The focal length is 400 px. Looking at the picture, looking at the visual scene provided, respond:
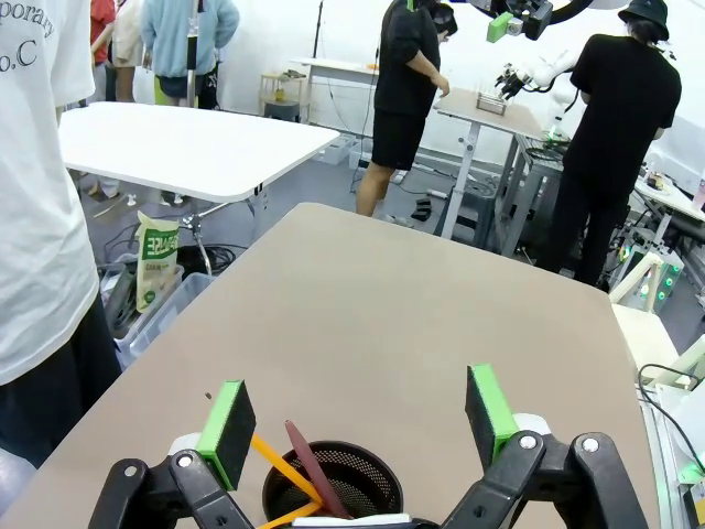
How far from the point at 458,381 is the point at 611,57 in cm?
149.0

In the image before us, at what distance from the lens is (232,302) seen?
1.571 ft

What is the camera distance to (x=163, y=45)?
194.4 centimetres

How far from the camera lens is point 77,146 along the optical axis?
0.891 metres

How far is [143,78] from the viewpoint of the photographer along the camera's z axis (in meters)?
3.284

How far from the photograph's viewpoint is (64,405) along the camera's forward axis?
521 millimetres

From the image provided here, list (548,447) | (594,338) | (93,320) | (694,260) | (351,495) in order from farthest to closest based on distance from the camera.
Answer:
(694,260) > (93,320) > (594,338) > (351,495) > (548,447)

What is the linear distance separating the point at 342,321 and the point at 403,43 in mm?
1577

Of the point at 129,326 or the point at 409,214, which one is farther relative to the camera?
the point at 409,214

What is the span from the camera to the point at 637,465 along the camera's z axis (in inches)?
13.20

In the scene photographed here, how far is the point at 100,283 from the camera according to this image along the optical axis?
140.3 cm

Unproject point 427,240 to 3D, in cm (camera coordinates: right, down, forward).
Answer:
(12.8, -5.1, 67.5)

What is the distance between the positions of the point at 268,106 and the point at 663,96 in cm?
333.9

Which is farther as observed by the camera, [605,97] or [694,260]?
[694,260]

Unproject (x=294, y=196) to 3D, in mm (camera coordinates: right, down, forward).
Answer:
(-441, -554, 2951)

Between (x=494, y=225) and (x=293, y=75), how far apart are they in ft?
7.759

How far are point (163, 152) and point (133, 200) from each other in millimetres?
1911

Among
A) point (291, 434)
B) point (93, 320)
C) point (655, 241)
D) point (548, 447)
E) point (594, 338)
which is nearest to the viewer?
point (548, 447)

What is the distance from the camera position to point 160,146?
0.918m

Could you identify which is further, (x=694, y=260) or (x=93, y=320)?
(x=694, y=260)

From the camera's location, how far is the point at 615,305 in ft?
3.295

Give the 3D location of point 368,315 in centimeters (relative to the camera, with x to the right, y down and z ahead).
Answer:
(1.9, 5.7, 49.7)

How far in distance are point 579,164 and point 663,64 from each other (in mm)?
596
